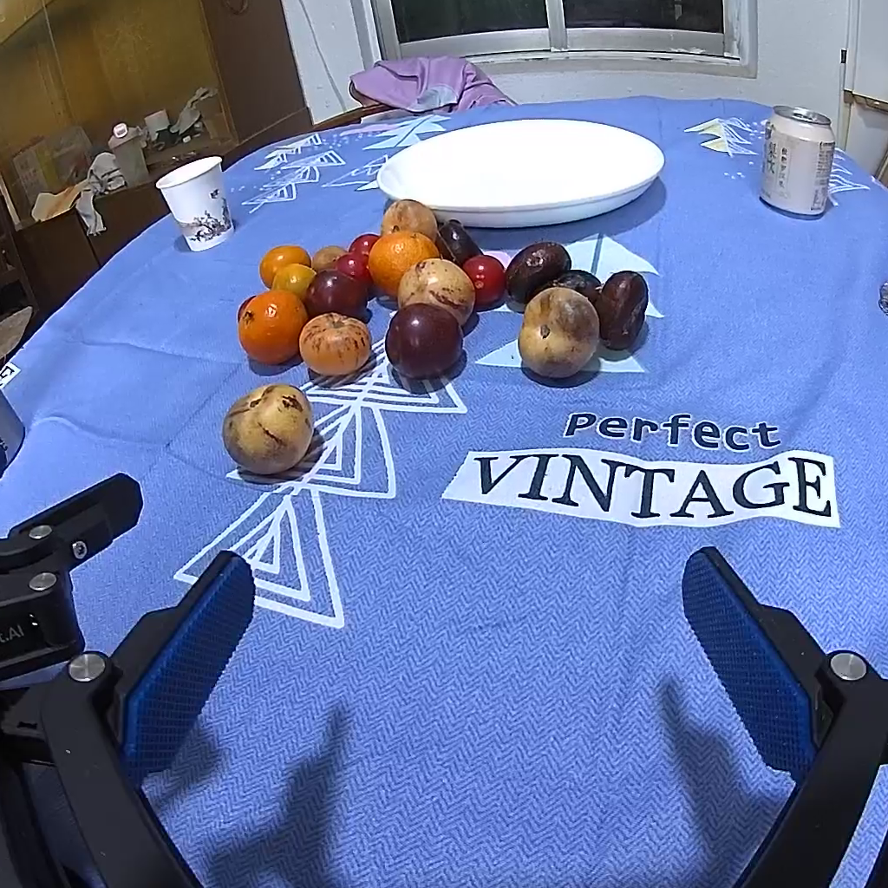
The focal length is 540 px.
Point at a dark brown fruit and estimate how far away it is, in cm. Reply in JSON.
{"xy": [536, 264], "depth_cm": 30.1}
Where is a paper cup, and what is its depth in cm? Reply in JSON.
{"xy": [194, 194], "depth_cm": 45.1}
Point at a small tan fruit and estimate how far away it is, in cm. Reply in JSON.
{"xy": [266, 428], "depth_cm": 22.7}
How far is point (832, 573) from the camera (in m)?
0.164
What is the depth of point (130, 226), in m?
1.237
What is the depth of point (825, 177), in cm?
35.4
